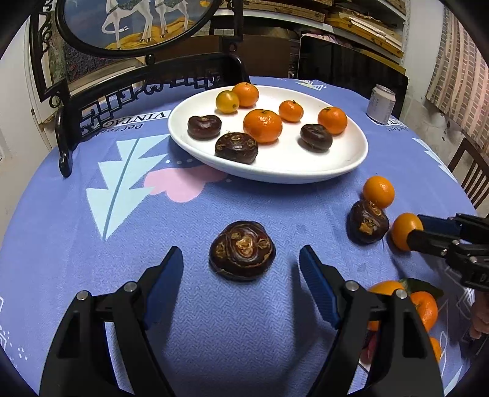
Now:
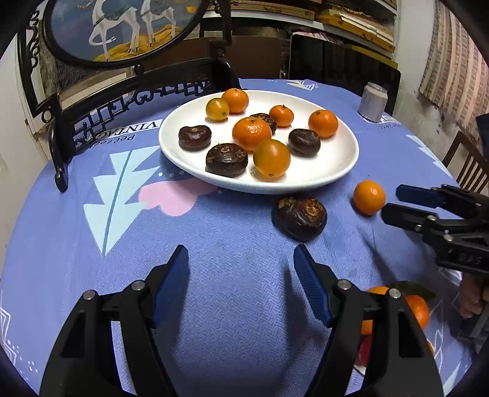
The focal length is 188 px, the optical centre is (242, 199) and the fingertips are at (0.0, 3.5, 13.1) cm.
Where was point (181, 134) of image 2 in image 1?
[190, 123]
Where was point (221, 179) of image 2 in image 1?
[231, 165]
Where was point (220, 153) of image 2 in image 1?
[230, 141]
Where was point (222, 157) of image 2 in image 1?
[232, 145]
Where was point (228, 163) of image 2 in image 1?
[238, 150]
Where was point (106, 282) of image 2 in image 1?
[105, 267]
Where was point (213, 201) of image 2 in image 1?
[222, 189]
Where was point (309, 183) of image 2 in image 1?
[319, 173]
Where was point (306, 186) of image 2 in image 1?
[316, 176]
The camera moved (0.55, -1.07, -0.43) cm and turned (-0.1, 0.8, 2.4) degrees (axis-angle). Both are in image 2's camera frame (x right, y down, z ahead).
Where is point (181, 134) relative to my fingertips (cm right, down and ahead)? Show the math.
Same point in image 1: (190, 123)
Lens distortion: small
Without the rotation = (190, 123) rotated by (0.1, -0.8, -2.4) degrees = (184, 125)
Parallax in y = 125 - 134 = -9 px, too small to triangulate
Estimated depth ≈ 20.7 cm
Right of the camera ≈ -7.3 cm
Down from the camera ≈ -7.7 cm
Offset = (right, down, depth) - fingertips = (-7.3, -7.7, 20.7) - (0.0, 3.5, 13.1) = (-7.3, -11.2, 7.6) cm
Would closing now pinch that exact spot? no
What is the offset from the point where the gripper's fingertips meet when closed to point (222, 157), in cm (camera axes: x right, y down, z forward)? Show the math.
Same point in image 1: (232, 145)
Lens distortion: too large to triangulate
Estimated depth ≈ 17.3 cm
Right of the camera = (x - centre x) · depth / focal length = (222 - 242) · 17.3 / 188 = -1.8 cm
Down from the camera = (y - centre y) · depth / focal length = (157 - 199) · 17.3 / 188 = -3.9 cm
Offset = (right, down, depth) - fingertips = (-1.8, -3.9, 17.3) - (0.0, 3.5, 13.1) = (-1.8, -7.4, 4.2) cm
Would closing now pinch that exact spot? no
